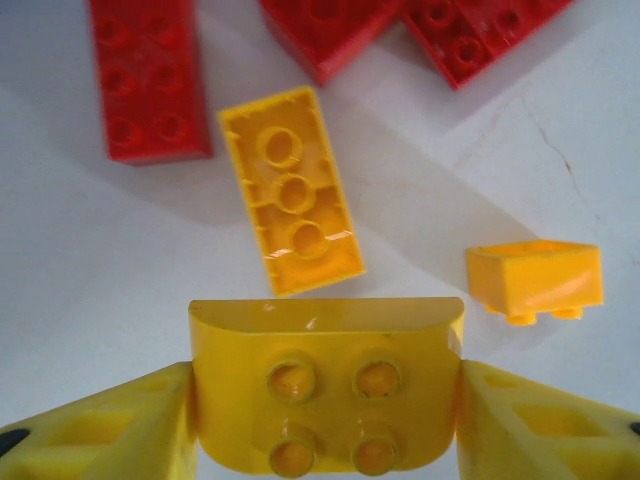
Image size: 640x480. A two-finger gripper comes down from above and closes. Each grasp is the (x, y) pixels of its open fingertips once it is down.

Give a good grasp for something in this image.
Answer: [[510, 216], [520, 335]]

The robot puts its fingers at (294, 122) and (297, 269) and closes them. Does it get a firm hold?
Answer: No

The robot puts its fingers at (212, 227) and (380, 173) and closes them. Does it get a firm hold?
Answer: Yes

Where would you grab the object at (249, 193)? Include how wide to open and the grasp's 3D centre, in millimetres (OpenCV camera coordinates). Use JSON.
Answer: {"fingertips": [[225, 217], [366, 175]], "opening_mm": 54, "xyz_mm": [-9, -16, 145]}

